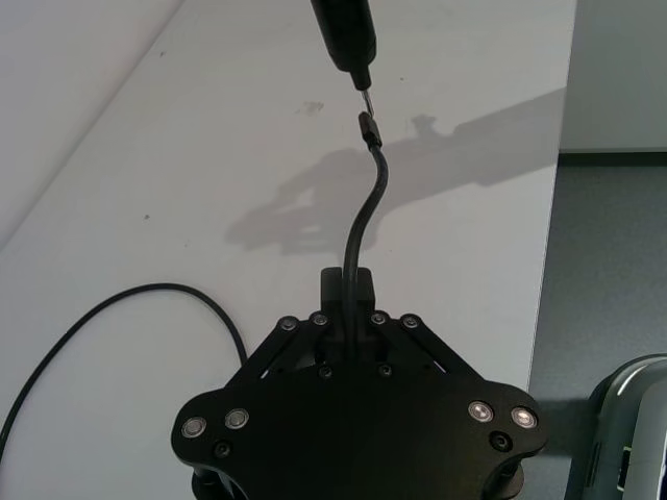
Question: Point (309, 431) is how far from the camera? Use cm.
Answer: 9.7 cm.

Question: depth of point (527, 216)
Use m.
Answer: Its depth is about 0.310 m.

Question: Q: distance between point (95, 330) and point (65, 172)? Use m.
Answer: That's roughly 0.228 m.

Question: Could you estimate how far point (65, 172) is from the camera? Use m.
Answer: Maybe 0.446 m.

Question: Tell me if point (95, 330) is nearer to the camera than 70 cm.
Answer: Yes.

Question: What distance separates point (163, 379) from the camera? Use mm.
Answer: Around 279 mm.

